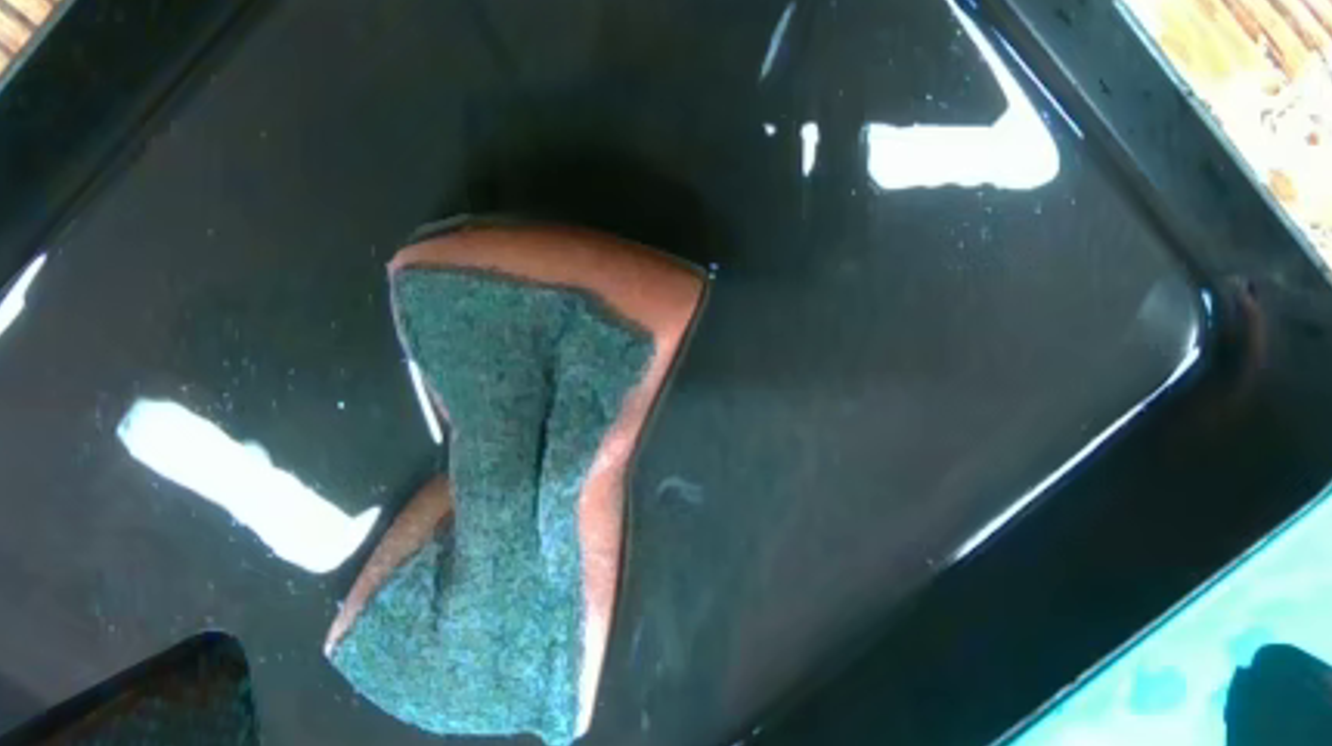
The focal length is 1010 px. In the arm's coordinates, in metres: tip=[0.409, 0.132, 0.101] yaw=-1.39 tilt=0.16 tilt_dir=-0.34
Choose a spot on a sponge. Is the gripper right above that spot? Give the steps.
Sponge: at (543, 311)
Where the gripper would land: (696, 342)
Error right in the picture ≈ -0.025 m
Error up in the picture ≈ 0.015 m
Picture right, in the arm's axes = (cos(yaw), sin(yaw)) = (cos(-1.39), sin(-1.39)) = (0.180, -0.984)
Picture up, in the arm's axes = (-sin(yaw), cos(yaw)) = (0.984, 0.180)
Move = error right × picture right + error up × picture up = -0.025 × (0.180, -0.984) + 0.015 × (0.984, 0.180) = (0.010, 0.027) m
Target = tip + move = (0.409, 0.132) + (0.010, 0.027) = (0.419, 0.159) m
Length of the move = √(0.010² + 0.027²) = 0.029 m
Lined up (within 0.02 m)? 0.029 ≥ 0.02, so no
